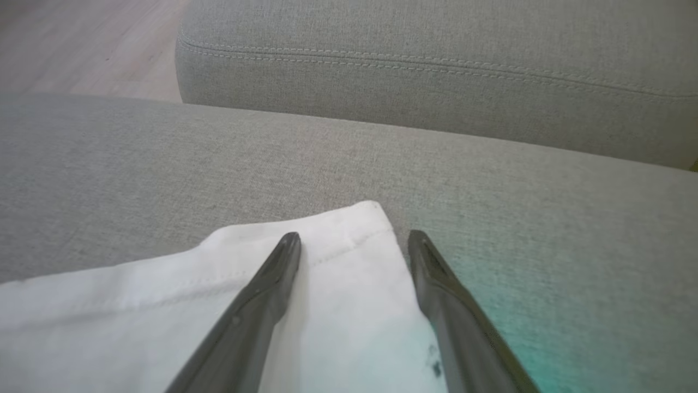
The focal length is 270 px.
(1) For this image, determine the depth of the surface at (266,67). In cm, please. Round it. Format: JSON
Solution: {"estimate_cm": 26}
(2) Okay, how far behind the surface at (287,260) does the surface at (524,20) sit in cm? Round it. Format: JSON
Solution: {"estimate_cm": 12}
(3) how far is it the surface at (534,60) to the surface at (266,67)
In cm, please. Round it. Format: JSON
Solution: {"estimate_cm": 23}
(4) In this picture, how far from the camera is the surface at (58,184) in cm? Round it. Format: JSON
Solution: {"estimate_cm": 13}
